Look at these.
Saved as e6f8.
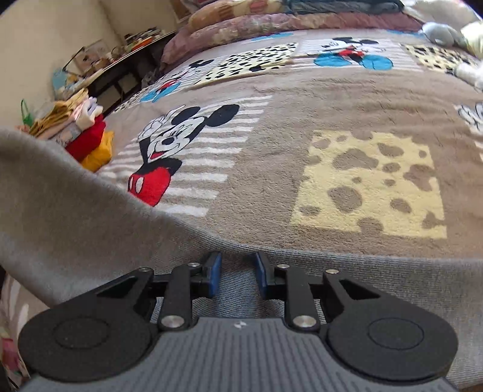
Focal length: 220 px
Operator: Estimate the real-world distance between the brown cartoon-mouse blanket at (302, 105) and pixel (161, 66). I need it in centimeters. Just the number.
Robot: 132.9
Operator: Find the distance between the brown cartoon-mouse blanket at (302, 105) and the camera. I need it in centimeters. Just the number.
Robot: 29.3
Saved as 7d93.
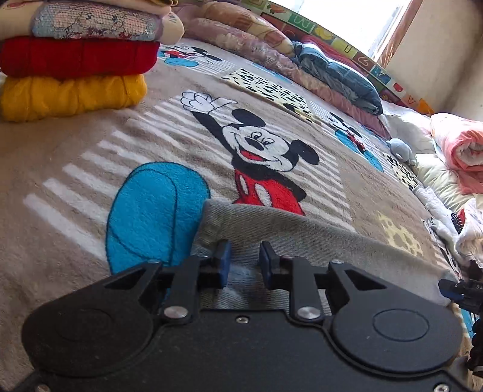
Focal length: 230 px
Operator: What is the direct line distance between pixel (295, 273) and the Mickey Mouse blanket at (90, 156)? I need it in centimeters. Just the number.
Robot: 18.3
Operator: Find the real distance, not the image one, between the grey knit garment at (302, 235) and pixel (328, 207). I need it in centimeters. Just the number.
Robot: 10.0
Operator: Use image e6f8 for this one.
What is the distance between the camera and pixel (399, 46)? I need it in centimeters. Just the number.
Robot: 39.4
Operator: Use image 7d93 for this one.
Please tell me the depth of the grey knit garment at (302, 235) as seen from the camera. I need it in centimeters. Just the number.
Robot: 17.9
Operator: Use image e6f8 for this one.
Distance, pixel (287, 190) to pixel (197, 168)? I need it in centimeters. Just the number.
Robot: 11.9
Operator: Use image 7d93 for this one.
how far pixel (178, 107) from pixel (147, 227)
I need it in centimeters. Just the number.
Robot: 21.2
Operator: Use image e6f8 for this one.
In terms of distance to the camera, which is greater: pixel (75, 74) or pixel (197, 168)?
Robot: pixel (75, 74)
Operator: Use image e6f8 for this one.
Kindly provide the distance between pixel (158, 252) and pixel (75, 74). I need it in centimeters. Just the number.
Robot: 186.8
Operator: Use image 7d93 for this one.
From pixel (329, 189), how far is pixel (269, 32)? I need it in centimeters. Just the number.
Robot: 109.3
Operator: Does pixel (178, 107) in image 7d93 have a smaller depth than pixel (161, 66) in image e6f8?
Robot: Yes.
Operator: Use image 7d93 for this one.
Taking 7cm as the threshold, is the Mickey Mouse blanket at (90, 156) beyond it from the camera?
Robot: Yes.
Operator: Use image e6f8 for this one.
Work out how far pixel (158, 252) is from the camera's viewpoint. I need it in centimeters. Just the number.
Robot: 14.0
